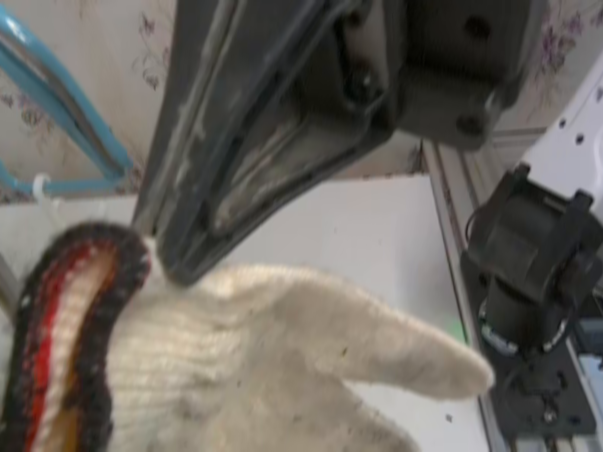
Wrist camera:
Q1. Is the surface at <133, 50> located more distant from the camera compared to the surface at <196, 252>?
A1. Yes

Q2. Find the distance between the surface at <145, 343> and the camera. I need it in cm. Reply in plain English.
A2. The camera is 10.9cm from the surface at <145, 343>.

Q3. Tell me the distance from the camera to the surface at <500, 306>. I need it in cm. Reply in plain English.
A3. Roughly 43.1cm.

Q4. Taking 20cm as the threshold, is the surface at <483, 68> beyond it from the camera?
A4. No

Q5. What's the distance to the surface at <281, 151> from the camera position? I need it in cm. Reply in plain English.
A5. 13.3cm or so.

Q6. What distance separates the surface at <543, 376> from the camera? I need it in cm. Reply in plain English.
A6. Depth: 41.6cm.

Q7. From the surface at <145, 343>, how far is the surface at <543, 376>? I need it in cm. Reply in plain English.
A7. 39.5cm

